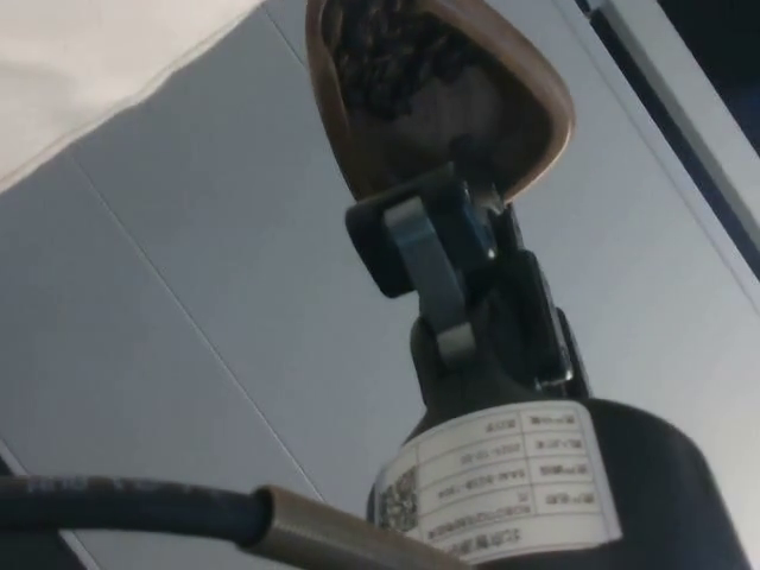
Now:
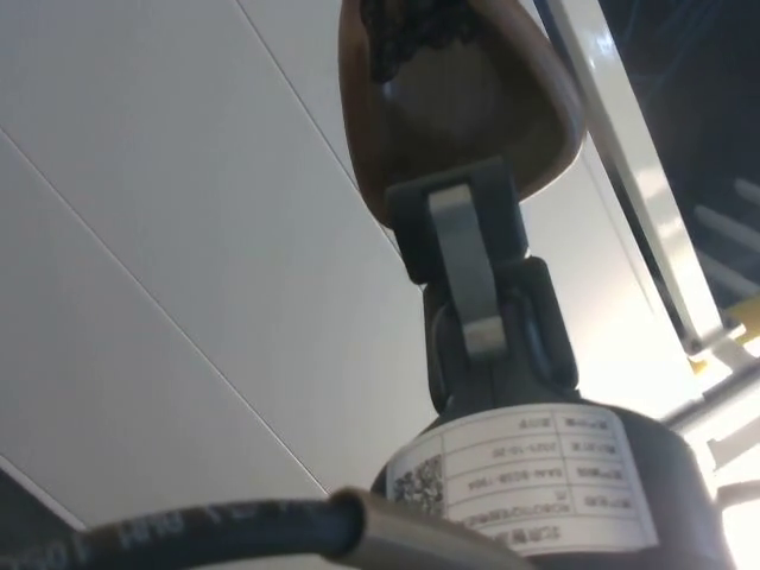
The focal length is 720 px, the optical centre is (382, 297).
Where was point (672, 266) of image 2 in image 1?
out of view
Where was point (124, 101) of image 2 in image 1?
[315, 316]
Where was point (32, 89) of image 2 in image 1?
[241, 308]
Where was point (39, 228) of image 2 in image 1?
[234, 432]
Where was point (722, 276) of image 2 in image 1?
out of view
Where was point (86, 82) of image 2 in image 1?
[285, 301]
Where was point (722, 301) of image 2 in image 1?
out of view
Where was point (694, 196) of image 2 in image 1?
out of view
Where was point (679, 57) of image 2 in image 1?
out of view
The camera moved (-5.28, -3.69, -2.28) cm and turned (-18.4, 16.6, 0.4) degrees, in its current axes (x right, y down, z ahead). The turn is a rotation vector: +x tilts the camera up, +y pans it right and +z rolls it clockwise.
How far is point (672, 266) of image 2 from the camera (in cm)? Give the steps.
Same point in image 1: out of view, so can't triangulate
Depth by eye ≈ 149.9 cm
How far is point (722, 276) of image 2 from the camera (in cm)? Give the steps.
Same point in image 1: out of view, so can't triangulate
Depth by eye ≈ 186.7 cm
